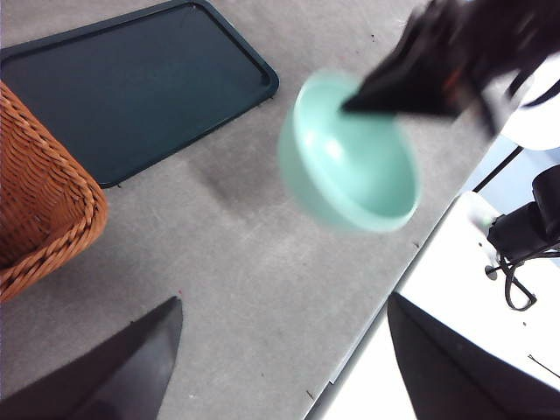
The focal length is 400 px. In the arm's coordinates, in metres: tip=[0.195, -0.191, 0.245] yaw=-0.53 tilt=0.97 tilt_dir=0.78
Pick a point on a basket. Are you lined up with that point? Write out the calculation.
Basket: pixel (36, 192)
Going straight down, the gripper lands at: (186, 401)
Error right in the picture ≈ -0.134 m
Error up in the picture ≈ 0.131 m
Picture right, in the arm's axes = (cos(yaw), sin(yaw)) = (cos(-0.53), sin(-0.53)) = (0.863, -0.506)
Picture up, in the arm's axes = (-sin(yaw), cos(yaw)) = (0.506, 0.863)
Move = error right × picture right + error up × picture up = -0.134 × (0.863, -0.506) + 0.131 × (0.506, 0.863) = (-0.049, 0.181) m
New position = tip + move = (0.195, -0.191) + (-0.049, 0.181) = (0.146, -0.010) m
Distance to move = √((-0.049)² + 0.181²) = 0.188 m
Lined up (within 0.02 m)? 0.188 ≥ 0.02, so no
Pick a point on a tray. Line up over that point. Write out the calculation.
Tray: pixel (132, 80)
Going straight down, the gripper lands at: (186, 401)
Error right in the picture ≈ -0.095 m
Error up in the picture ≈ 0.291 m
Picture right, in the arm's axes = (cos(yaw), sin(yaw)) = (cos(-0.53), sin(-0.53)) = (0.863, -0.506)
Picture up, in the arm's axes = (-sin(yaw), cos(yaw)) = (0.506, 0.863)
Move = error right × picture right + error up × picture up = -0.095 × (0.863, -0.506) + 0.291 × (0.506, 0.863) = (0.065, 0.299) m
New position = tip + move = (0.195, -0.191) + (0.065, 0.299) = (0.260, 0.108) m
Distance to move = √(0.065² + 0.299²) = 0.306 m
Lined up before the move (within 0.02 m)? 0.306 ≥ 0.02, so no
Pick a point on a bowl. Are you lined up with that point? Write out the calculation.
Bowl: pixel (350, 153)
Going straight down, the gripper lands at: (186, 401)
Error right in the picture ≈ 0.109 m
Error up in the picture ≈ 0.197 m
Picture right, in the arm's axes = (cos(yaw), sin(yaw)) = (cos(-0.53), sin(-0.53)) = (0.863, -0.506)
Picture up, in the arm's axes = (-sin(yaw), cos(yaw)) = (0.506, 0.863)
Move = error right × picture right + error up × picture up = 0.109 × (0.863, -0.506) + 0.197 × (0.506, 0.863) = (0.194, 0.115) m
New position = tip + move = (0.195, -0.191) + (0.194, 0.115) = (0.389, -0.076) m
Distance to move = √(0.194² + 0.115²) = 0.226 m
Lined up (within 0.02 m)? 0.226 ≥ 0.02, so no
